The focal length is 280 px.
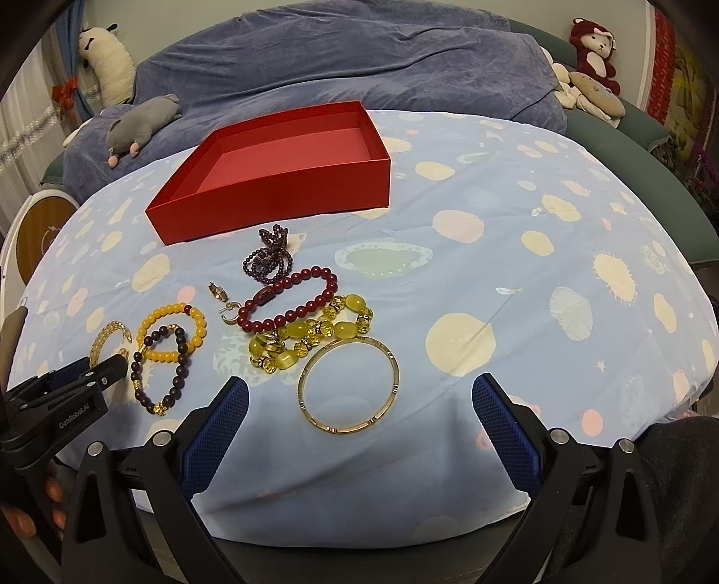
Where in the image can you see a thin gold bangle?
[348, 383]

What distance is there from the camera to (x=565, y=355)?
15.0cm

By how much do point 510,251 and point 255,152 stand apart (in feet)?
1.218

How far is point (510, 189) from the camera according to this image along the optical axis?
26.7 cm

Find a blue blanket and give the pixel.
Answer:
(337,58)

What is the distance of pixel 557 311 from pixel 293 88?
114.1 cm

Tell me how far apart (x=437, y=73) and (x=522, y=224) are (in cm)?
109.8

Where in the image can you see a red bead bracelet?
(293, 298)

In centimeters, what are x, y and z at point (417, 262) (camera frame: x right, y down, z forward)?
(4.3, -3.0, 20.6)

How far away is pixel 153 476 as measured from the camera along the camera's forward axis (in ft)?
0.150

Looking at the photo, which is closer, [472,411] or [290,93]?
[472,411]

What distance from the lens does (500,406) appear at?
86 millimetres

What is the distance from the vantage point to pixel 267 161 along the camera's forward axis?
0.332 m

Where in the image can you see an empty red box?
(279, 169)

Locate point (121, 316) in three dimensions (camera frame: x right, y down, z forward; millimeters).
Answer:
(-228, 14, 192)

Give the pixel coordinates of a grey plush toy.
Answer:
(139, 124)

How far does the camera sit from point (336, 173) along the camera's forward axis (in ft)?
0.698

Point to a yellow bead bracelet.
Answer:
[309, 334]

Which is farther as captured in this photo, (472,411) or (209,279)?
(209,279)

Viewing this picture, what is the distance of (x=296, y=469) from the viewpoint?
12.6 centimetres

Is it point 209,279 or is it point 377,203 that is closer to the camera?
point 209,279

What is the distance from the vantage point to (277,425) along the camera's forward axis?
141 millimetres

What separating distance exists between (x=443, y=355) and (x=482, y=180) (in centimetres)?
22.5
